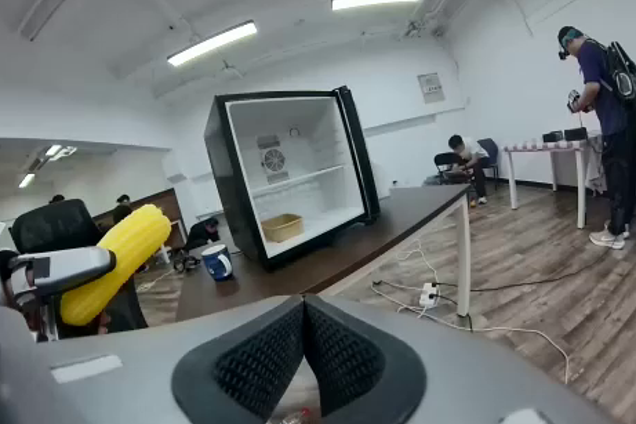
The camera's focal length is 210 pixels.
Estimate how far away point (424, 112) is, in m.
3.491
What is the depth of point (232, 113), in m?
0.566
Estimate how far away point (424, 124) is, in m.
3.528
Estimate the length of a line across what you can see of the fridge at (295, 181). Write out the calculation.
Real size ≈ 48.1 cm
Edges: (273, 92), (312, 248)
Size in pixels = √((312 − 273)² + (248 − 92)²) = 161 px
